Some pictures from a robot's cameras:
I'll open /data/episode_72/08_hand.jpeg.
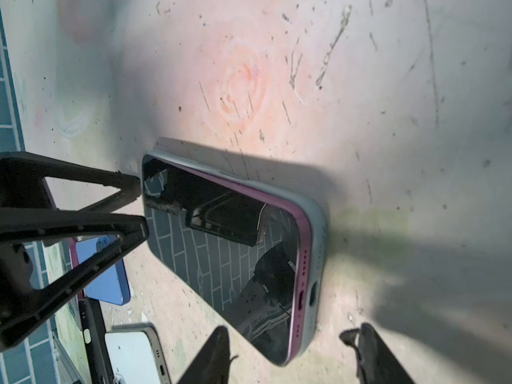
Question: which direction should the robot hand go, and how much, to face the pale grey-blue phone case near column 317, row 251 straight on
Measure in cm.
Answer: Right: 1.3 cm; up: 1.6 cm.

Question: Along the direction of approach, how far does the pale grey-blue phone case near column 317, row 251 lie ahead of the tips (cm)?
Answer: 2.5 cm.

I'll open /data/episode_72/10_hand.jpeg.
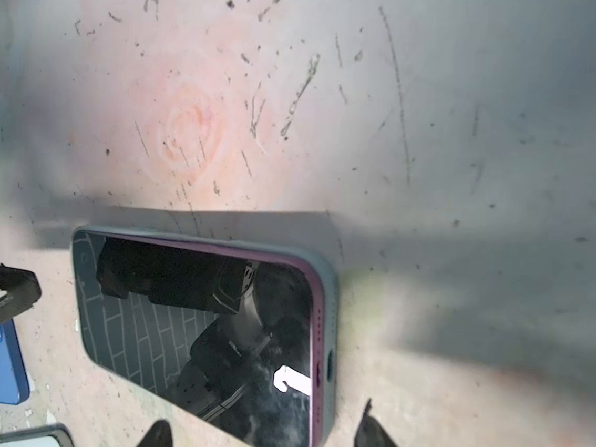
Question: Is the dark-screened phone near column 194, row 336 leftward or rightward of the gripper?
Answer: Left.

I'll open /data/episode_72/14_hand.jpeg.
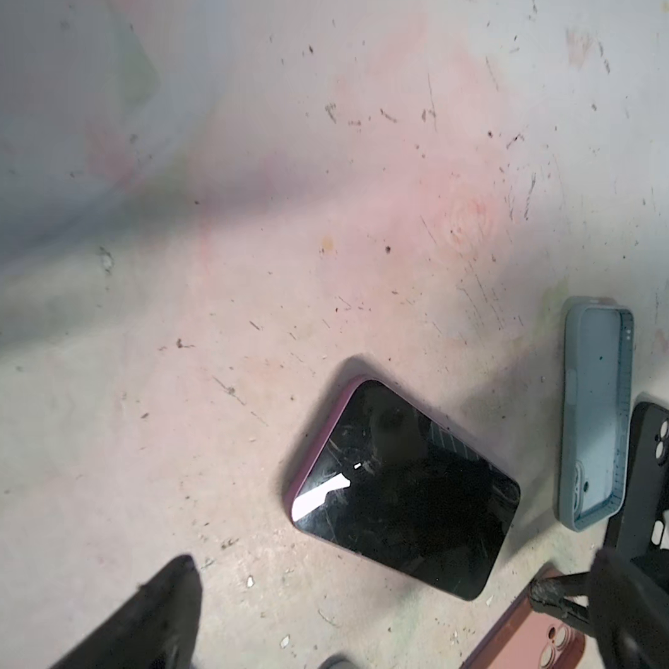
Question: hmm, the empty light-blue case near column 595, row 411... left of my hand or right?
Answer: Right.

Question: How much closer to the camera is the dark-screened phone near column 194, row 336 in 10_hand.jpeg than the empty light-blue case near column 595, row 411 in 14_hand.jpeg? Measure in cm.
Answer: 17.2 cm.

